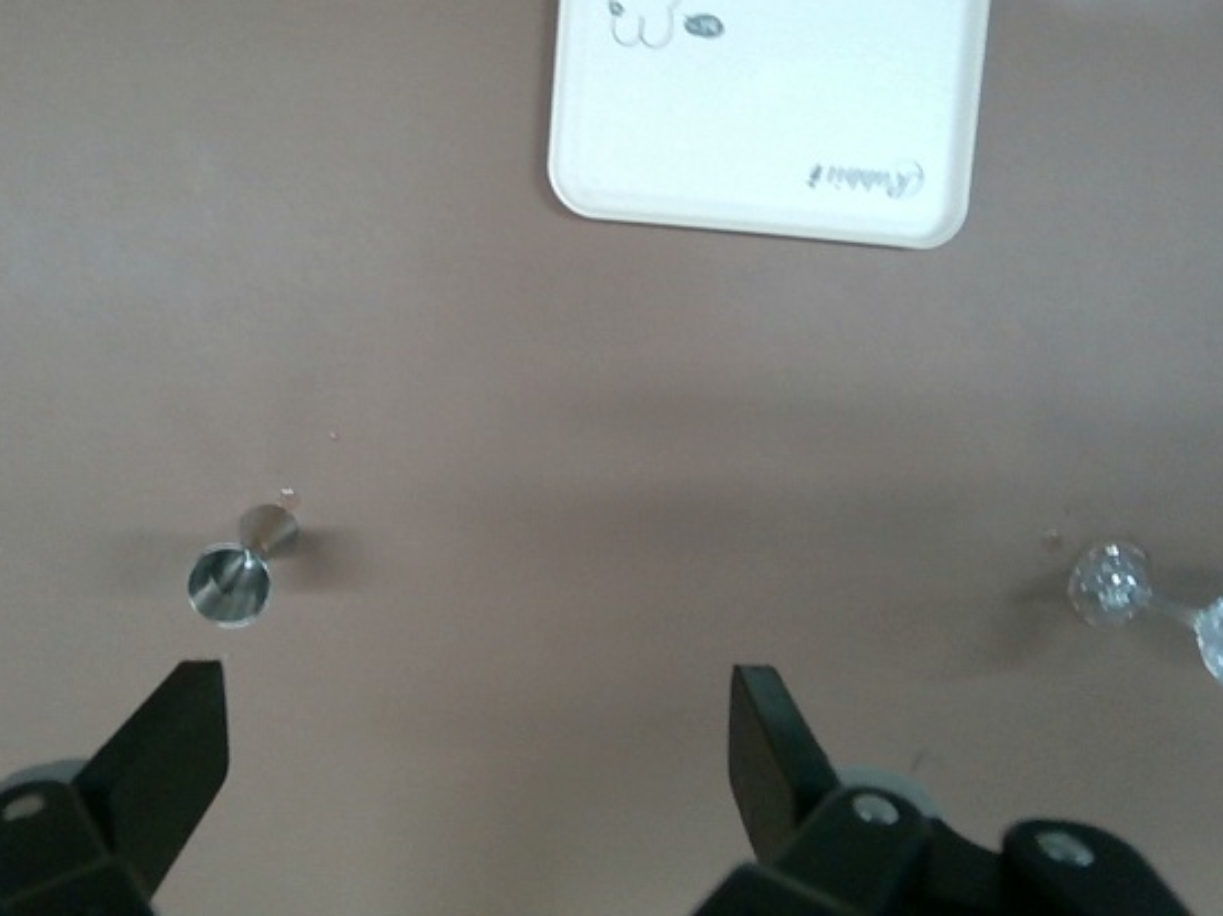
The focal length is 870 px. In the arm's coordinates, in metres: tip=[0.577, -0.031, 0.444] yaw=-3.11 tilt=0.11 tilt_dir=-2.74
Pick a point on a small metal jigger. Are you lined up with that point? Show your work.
Small metal jigger: pixel (230, 583)
Going straight down, the gripper lands at: (451, 451)
Gap right in the picture ≈ -0.131 m
Gap up in the picture ≈ -0.062 m
Picture right, in the arm's axes = (cos(yaw), sin(yaw)) = (cos(-3.11), sin(-3.11)) = (-1.000, -0.032)
Picture up, in the arm's axes = (-sin(yaw), cos(yaw)) = (0.032, -1.000)
Move = gap right · picture right + gap up · picture up = -0.131 · (-1.000, -0.032) + (-0.062) · (0.032, -1.000) = (0.129, 0.066) m
New position = tip + move = (0.577, -0.031) + (0.129, 0.066) = (0.706, 0.035) m
Length of the move = √(0.129² + 0.066²) = 0.145 m
Lined up (within 0.02 m)? 0.145 ≥ 0.02, so no
